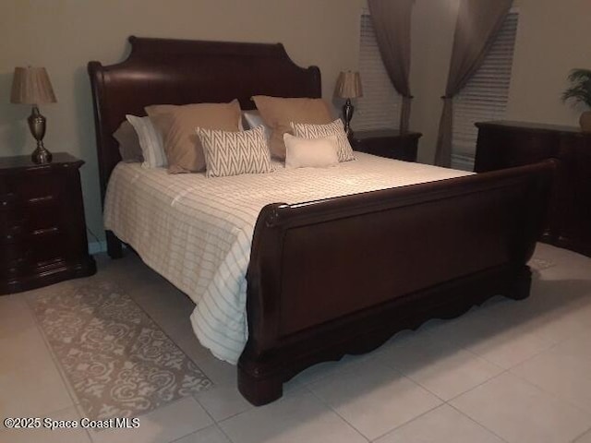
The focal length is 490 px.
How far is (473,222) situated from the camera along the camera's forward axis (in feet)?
8.47

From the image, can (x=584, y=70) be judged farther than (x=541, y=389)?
Yes

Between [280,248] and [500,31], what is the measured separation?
379cm

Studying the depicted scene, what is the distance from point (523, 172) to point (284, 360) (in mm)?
1634

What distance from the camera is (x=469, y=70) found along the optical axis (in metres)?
4.78

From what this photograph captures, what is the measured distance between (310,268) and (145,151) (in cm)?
175

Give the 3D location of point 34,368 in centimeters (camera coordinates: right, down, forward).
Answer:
(-121, 68, 228)

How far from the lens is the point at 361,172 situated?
3.17 m

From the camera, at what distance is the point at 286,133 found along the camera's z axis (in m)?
3.48

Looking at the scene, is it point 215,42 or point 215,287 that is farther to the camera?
point 215,42

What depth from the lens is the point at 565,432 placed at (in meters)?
1.92

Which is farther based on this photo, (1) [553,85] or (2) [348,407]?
(1) [553,85]

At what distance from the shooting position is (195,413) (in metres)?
2.00

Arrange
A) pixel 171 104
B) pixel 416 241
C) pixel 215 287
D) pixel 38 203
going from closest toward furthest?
pixel 215 287, pixel 416 241, pixel 38 203, pixel 171 104

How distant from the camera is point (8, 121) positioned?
3.23m

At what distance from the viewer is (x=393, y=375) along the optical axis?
2.27 m

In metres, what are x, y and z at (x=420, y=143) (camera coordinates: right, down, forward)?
(1.39, -0.87, 5.47)

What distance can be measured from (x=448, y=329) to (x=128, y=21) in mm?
2947

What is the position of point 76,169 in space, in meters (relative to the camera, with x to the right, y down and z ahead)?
(-1.40, -0.33, 3.13)

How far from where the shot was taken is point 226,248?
2.06 meters

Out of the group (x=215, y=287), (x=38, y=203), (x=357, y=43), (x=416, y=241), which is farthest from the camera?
(x=357, y=43)

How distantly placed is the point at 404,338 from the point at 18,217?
2.38 m

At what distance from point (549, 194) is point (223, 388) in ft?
6.92
